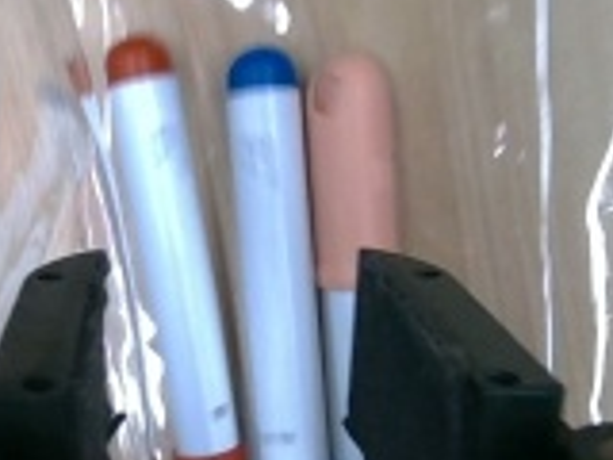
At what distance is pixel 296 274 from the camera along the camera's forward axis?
16.9 cm

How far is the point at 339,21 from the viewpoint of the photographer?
18.2 cm

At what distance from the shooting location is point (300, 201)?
171 millimetres

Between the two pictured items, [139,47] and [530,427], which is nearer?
[530,427]

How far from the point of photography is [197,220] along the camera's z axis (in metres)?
0.17

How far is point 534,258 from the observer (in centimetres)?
18.8

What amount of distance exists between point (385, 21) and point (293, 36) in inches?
0.76

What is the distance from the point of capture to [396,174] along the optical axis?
7.29 inches

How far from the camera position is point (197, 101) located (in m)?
0.18

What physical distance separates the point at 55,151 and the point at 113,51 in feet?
0.09

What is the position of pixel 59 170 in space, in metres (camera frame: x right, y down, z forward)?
(-0.056, -0.014, 0.183)

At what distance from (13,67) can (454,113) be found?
0.10 m

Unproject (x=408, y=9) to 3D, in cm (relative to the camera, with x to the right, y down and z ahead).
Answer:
(2.0, -4.6, 18.2)

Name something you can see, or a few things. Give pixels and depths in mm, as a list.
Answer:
- peach marker (358, 166): 178 mm
- red marker (174, 316): 169 mm
- blue marker (281, 339): 169 mm

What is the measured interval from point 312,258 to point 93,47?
67 mm

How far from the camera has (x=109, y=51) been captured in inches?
6.96

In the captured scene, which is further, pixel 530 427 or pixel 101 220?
pixel 101 220

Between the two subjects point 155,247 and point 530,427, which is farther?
point 155,247
